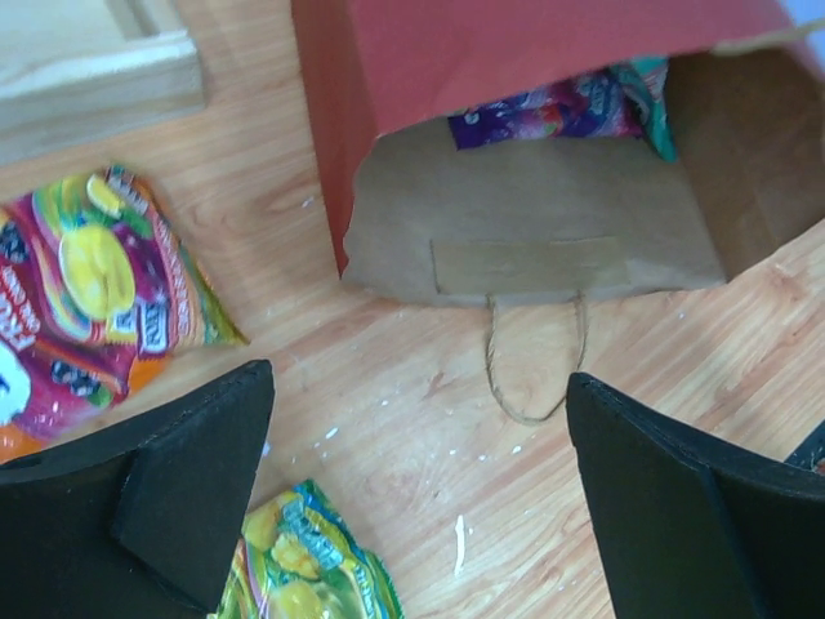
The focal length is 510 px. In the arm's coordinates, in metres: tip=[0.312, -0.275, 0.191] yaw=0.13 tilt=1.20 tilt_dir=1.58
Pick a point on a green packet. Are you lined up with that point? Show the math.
Green packet: at (299, 564)
Spot straight below the gripper: (338, 426)
Error right in the image ≈ -0.019 m
Error up in the image ≈ -0.073 m
Image right, in the arm's axes = (cos(yaw), sin(yaw)) = (cos(0.13), sin(0.13)) = (0.992, 0.130)
Image up, in the arm's axes = (-sin(yaw), cos(yaw)) = (-0.130, 0.992)
Move = error right × image right + error up × image up = -0.019 × (0.992, 0.130) + (-0.073) × (-0.130, 0.992) = (-0.009, -0.075) m
Target = tip + move = (0.312, -0.275) + (-0.009, -0.075) = (0.303, -0.350) m
Length of the move = √((-0.009)² + (-0.075)²) = 0.076 m
Lined up (within 0.02 m)? 0.076 ≥ 0.02, so no
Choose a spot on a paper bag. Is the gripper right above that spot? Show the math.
Paper bag: at (545, 219)
Spot straight below the gripper: (338, 426)
Error right in the image ≈ 0.150 m
Error up in the image ≈ 0.164 m
Image right, in the arm's axes = (cos(yaw), sin(yaw)) = (cos(0.13), sin(0.13)) = (0.992, 0.130)
Image up, in the arm's axes = (-sin(yaw), cos(yaw)) = (-0.130, 0.992)
Move = error right × image right + error up × image up = 0.150 × (0.992, 0.130) + 0.164 × (-0.130, 0.992) = (0.127, 0.182) m
Target = tip + move = (0.312, -0.275) + (0.127, 0.182) = (0.439, -0.093) m
Length of the move = √(0.127² + 0.182²) = 0.222 m
Lined up (within 0.02 m)? 0.222 ≥ 0.02, so no
